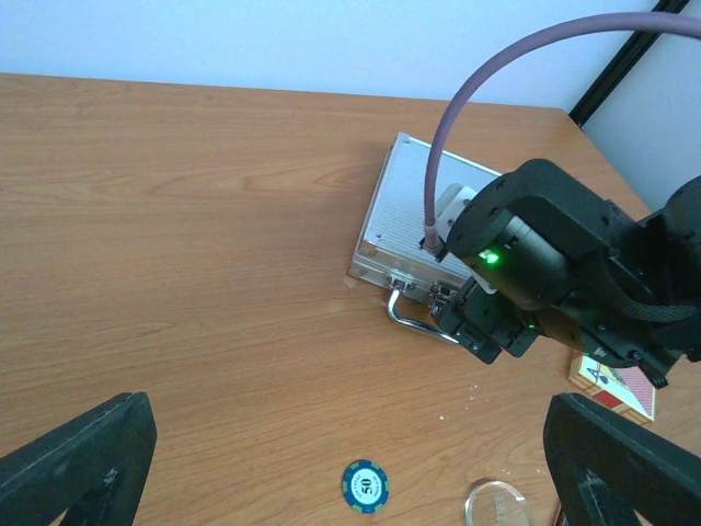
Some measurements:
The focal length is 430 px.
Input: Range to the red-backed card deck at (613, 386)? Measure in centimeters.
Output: Somewhere near 45.8 centimeters.
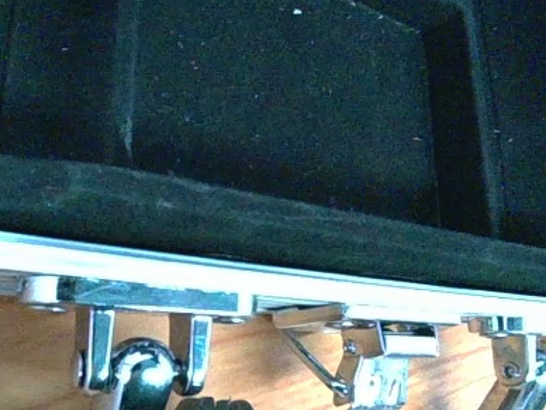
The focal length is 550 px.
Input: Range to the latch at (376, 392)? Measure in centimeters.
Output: Somewhere near 10.9 centimeters.
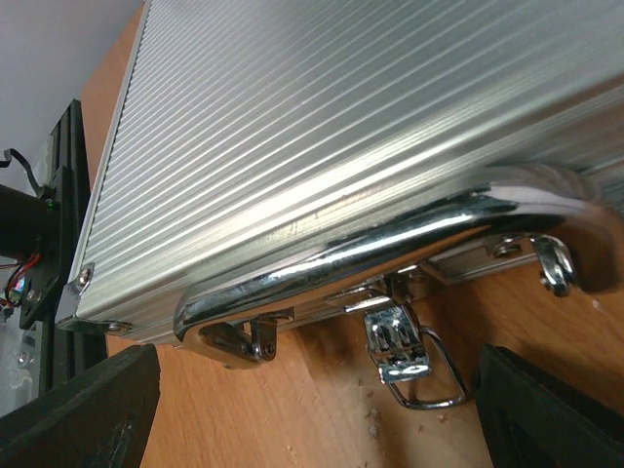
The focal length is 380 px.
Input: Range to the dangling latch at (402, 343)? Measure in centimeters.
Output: Somewhere near 9.3 centimeters.
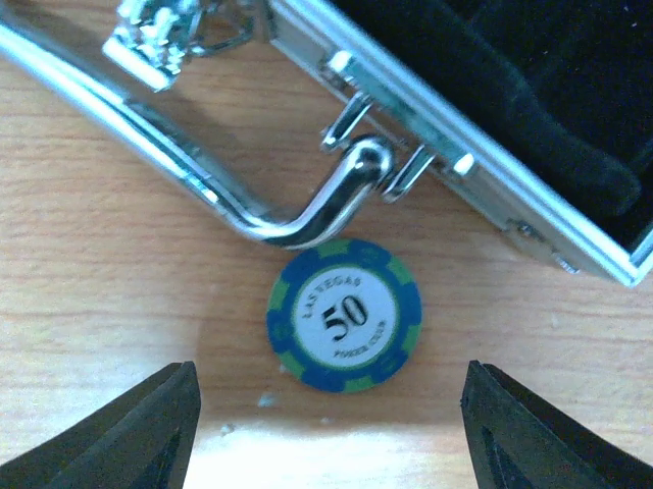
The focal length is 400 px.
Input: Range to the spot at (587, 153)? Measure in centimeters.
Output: Somewhere near 6.9 centimeters.
